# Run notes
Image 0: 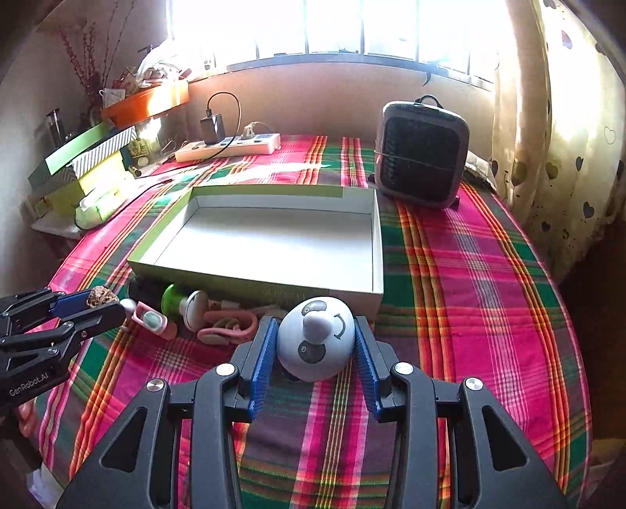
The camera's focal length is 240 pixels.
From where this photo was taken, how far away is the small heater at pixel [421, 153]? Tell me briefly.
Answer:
It's roughly 24.3 cm from the lens.
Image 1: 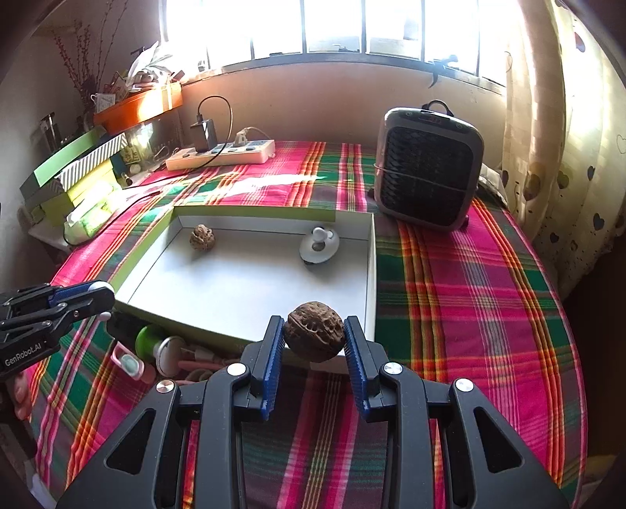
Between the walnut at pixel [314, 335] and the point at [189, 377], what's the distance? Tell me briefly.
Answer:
Approximately 10.9 cm.
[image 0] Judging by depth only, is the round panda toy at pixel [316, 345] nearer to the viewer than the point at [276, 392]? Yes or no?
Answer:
Yes.
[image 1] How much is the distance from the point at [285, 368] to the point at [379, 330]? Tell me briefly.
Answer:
About 7.7 cm, straight-line.
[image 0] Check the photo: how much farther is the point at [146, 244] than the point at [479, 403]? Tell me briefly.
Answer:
The point at [146, 244] is 16.7 cm farther back.
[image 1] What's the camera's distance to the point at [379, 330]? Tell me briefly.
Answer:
Roughly 17.8 cm.
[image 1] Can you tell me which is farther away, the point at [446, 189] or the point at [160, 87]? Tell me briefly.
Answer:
The point at [160, 87] is further.
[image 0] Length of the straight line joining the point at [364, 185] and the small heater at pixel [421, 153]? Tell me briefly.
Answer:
Approximately 10.5 cm.
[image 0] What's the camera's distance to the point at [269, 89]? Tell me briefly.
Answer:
Looks like 51.4 cm.
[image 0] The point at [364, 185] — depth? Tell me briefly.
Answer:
It's 33.2 cm away.
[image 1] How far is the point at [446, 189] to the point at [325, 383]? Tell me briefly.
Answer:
roughly 21.4 cm
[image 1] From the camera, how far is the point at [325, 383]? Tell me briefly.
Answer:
15.2 cm, roughly.
